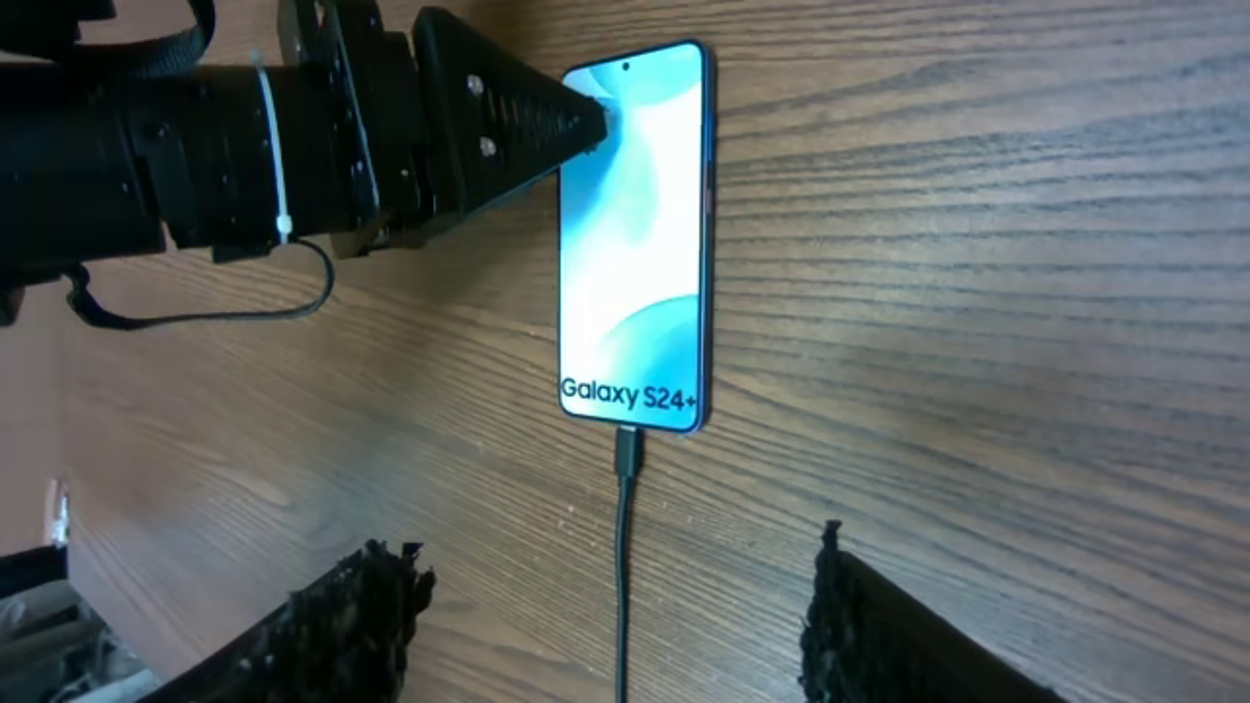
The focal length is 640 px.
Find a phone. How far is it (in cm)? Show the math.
Pixel: (635, 186)
Edges: (632, 424), (638, 53)
Span in the image = √((638 - 632)² + (424 - 53)²) = 371 px
True span ≈ 15.6 cm
Depth = focal length · true span / span in the image = 640 · 15.6 / 371 = 26.9 cm
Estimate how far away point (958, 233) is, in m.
0.21
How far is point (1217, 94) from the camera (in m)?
0.17
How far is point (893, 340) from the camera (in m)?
0.22
